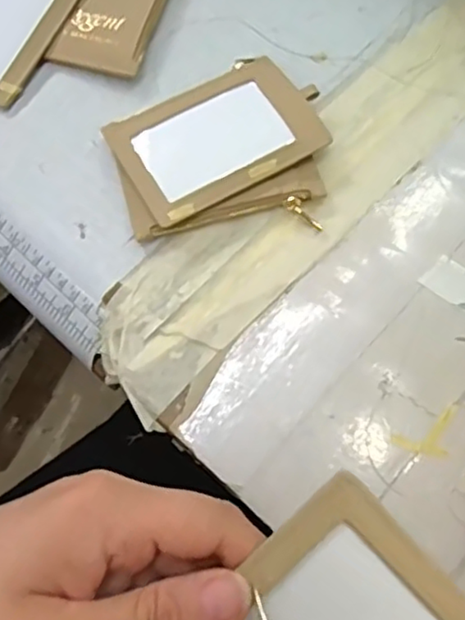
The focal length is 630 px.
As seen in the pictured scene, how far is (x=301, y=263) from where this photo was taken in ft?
1.174

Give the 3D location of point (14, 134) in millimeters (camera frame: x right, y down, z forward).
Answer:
(-127, -103, 373)

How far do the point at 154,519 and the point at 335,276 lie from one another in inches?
7.64

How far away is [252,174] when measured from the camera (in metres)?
0.346

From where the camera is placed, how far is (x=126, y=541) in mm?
198

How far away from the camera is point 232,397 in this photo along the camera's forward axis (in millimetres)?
342

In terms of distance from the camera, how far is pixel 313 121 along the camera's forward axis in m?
0.357

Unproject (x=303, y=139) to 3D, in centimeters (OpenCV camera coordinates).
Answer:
(4.0, -9.7, 35.2)

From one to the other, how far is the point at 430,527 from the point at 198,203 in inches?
8.17

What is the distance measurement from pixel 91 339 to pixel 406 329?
175mm

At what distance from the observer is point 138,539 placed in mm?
199

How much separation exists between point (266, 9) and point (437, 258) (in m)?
0.198

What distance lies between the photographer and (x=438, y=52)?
393mm

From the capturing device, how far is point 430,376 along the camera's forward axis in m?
0.344

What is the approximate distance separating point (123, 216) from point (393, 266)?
6.12 inches

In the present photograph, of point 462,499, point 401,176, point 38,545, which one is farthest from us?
point 401,176

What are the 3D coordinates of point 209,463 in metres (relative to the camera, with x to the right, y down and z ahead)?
(-0.011, 0.078, 0.333)

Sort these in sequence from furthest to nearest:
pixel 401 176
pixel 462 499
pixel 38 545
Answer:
pixel 401 176 > pixel 462 499 > pixel 38 545

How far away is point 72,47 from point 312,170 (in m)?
0.162

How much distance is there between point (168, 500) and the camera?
0.207 meters

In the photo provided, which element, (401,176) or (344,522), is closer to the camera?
(344,522)

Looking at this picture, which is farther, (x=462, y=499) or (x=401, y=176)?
(x=401, y=176)

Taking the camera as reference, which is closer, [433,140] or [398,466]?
[398,466]
